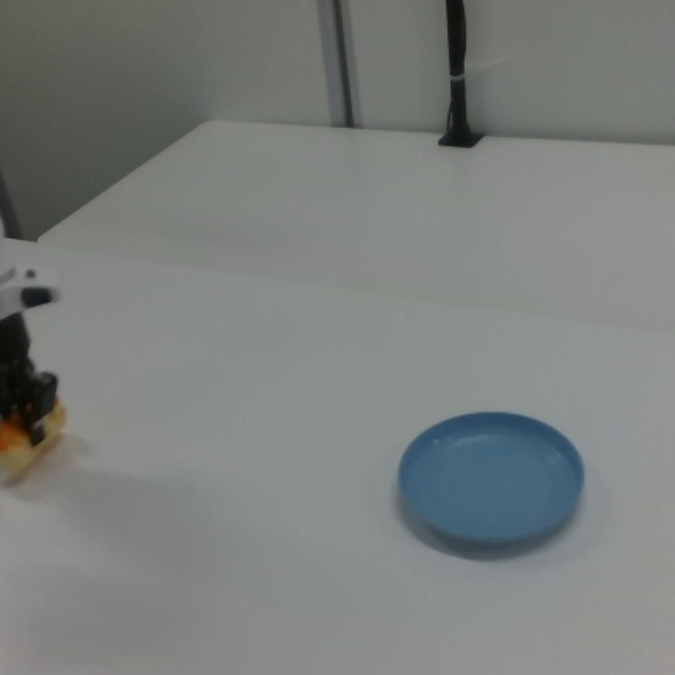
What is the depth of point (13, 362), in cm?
109.0
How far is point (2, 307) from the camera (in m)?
1.049
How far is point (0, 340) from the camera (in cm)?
106.6
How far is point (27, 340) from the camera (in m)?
1.103
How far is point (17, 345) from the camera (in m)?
1.084
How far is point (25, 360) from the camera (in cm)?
109.8
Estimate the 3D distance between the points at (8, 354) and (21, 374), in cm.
3.0
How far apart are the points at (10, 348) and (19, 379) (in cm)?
4.3
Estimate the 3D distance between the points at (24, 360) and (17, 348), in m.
0.018
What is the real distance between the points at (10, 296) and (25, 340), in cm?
6.9
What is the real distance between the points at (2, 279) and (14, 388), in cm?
14.3
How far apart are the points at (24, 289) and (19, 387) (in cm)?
12.7
